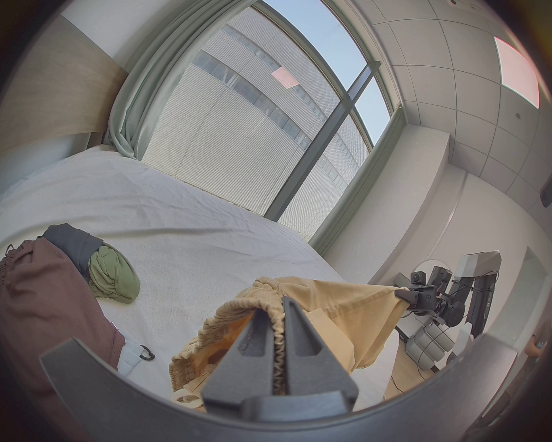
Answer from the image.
The photo places pixel column 316, row 185 at a depth of 65 inches.
Pixel column 247, row 107 and pixel column 316, row 185 sit about 42 inches from each other.
Pixel column 332, row 273 lies at roughly 45 inches from the camera.
